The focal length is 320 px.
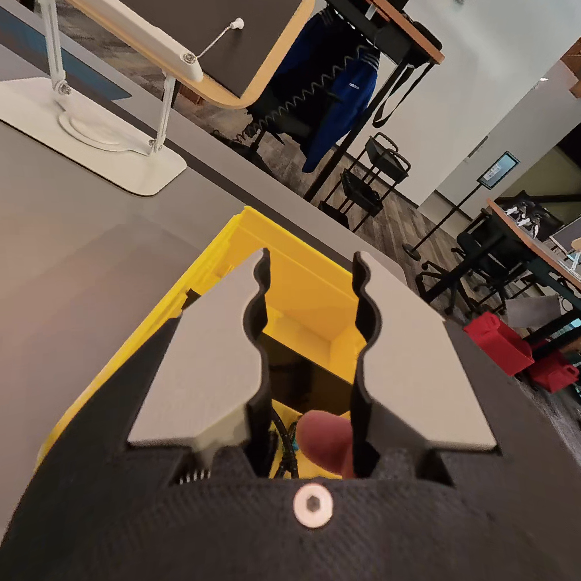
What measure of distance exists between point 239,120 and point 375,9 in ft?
6.179

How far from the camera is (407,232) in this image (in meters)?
3.762

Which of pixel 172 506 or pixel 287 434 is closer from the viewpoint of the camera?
pixel 172 506

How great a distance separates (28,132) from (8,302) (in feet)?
0.842

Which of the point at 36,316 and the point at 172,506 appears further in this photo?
the point at 36,316

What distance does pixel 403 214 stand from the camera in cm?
423.4

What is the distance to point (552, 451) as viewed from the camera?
58 millimetres

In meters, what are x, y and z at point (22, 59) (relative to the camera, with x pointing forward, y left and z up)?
(0.509, 0.400, 0.350)

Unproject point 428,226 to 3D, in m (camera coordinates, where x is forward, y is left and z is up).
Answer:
(4.631, -2.086, 0.964)

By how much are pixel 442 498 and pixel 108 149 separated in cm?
54.6

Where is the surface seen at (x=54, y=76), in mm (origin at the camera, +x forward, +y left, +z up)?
(451, 315, 289)

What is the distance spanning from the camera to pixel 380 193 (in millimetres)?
4237

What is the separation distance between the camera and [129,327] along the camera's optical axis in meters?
0.311

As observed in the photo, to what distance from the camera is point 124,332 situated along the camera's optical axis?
0.305 m

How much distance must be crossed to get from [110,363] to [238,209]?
0.421m

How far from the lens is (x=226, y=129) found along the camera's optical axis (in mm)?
2694

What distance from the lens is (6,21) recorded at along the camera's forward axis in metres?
0.553

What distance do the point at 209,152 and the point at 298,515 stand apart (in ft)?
2.256

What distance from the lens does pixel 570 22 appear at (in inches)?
130.69

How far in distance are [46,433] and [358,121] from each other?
206.1 centimetres
